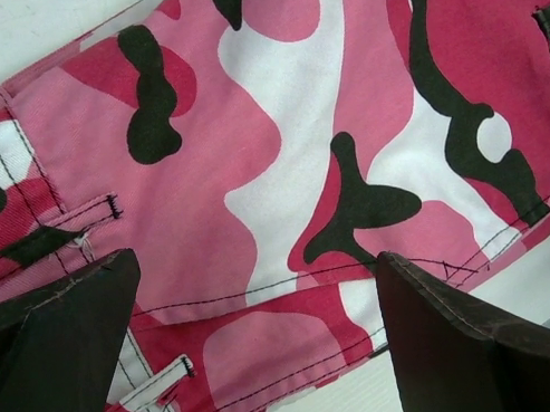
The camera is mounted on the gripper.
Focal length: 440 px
[request] How far is the cloth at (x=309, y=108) from my fingertips? Reply in plain English.
[reply] From the fingertips, the distance to the cloth comes to 7.6 centimeters.
